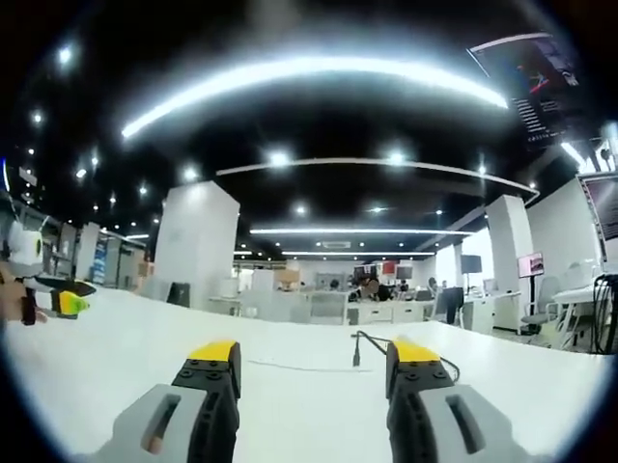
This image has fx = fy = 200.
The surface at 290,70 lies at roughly 122cm from the camera.
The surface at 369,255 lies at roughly 532cm from the camera.
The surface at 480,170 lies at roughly 229cm from the camera.
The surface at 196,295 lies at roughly 244cm from the camera.
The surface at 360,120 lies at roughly 211cm from the camera.
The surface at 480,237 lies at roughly 445cm from the camera.
